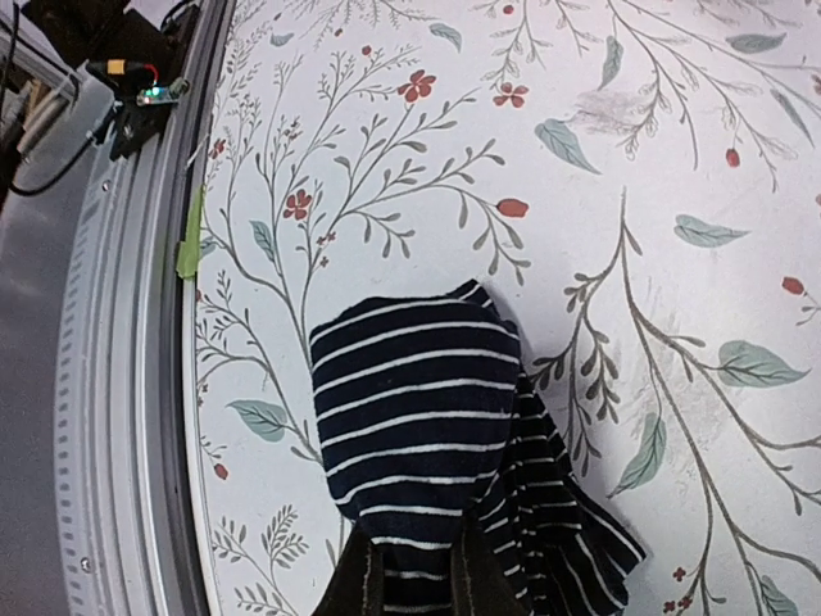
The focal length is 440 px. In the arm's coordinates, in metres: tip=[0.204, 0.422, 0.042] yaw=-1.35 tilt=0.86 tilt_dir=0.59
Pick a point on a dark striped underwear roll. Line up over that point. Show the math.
Dark striped underwear roll: at (438, 430)
Spot straight below the gripper: (418, 529)
Gap right in the picture ≈ 0.011 m
Gap up in the picture ≈ 0.023 m
Picture right, in the arm's axes = (cos(yaw), sin(yaw)) = (cos(-1.35), sin(-1.35)) = (0.219, -0.976)
Picture up, in the arm's axes = (-sin(yaw), cos(yaw)) = (0.976, 0.219)
Move = gap right × picture right + gap up × picture up = 0.011 × (0.219, -0.976) + 0.023 × (0.976, 0.219) = (0.025, -0.006) m
New position = tip + move = (0.204, 0.422) + (0.025, -0.006) = (0.229, 0.416) m
Distance to move = √(0.025² + (-0.006)²) = 0.026 m
Lined up to begin with (within 0.02 m)? 0.026 ≥ 0.02, so no
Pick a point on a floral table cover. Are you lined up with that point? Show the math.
Floral table cover: at (603, 159)
Spot straight below the gripper: (418, 529)
Gap right in the picture ≈ 0.059 m
Gap up in the picture ≈ 0.112 m
Picture right, in the arm's axes = (cos(yaw), sin(yaw)) = (cos(-1.35), sin(-1.35)) = (0.219, -0.976)
Picture up, in the arm's axes = (-sin(yaw), cos(yaw)) = (0.976, 0.219)
Move = gap right × picture right + gap up × picture up = 0.059 × (0.219, -0.976) + 0.112 × (0.976, 0.219) = (0.122, -0.033) m
New position = tip + move = (0.204, 0.422) + (0.122, -0.033) = (0.326, 0.389) m
Distance to move = √(0.122² + (-0.033)²) = 0.126 m
Lined up (within 0.02 m)? 0.126 ≥ 0.02, so no
